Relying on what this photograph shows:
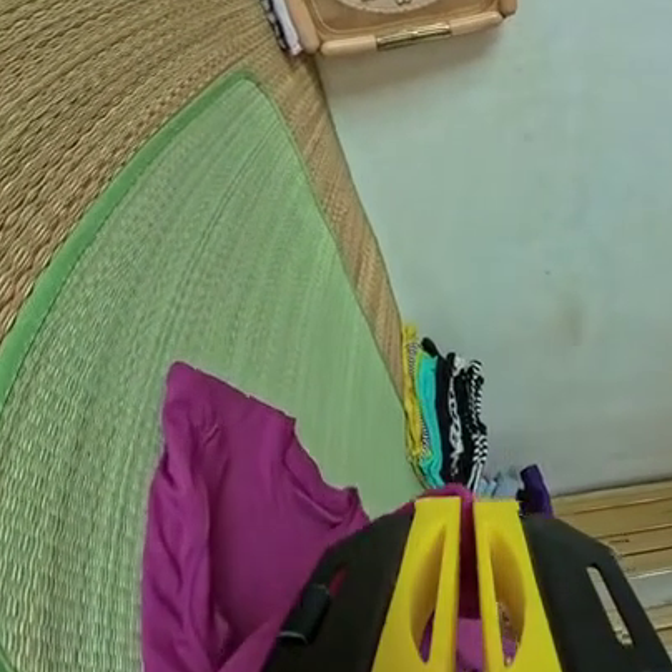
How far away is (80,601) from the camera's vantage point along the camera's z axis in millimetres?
268

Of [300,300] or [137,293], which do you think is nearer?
[137,293]

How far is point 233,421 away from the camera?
50.6cm

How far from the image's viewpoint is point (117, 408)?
38.2 cm

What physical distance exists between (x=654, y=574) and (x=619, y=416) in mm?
1027

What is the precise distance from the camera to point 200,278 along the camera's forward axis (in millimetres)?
569

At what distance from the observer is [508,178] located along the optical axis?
1334 millimetres

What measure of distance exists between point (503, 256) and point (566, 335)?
1.525 feet

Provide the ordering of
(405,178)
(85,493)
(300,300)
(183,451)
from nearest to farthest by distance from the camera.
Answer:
(85,493), (183,451), (300,300), (405,178)

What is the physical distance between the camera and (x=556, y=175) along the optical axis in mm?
1297

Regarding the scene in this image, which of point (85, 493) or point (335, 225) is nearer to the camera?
point (85, 493)

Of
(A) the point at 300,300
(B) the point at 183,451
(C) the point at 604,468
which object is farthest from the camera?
(C) the point at 604,468

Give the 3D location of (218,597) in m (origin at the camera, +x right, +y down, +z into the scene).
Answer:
(-0.117, 0.221, 0.376)

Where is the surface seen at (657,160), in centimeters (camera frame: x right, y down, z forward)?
(87.7, -60.6, 118.6)

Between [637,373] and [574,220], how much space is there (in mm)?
880

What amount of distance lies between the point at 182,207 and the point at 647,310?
1662 mm

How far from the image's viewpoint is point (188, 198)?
22.67 inches

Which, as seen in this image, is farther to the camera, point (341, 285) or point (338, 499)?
point (341, 285)

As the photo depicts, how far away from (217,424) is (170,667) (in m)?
0.243

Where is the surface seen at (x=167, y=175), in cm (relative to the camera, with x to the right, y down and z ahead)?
(-19.4, -19.0, 53.7)

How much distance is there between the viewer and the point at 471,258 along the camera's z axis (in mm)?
1540

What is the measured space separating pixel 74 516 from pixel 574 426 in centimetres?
228.0

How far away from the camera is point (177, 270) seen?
0.525 metres
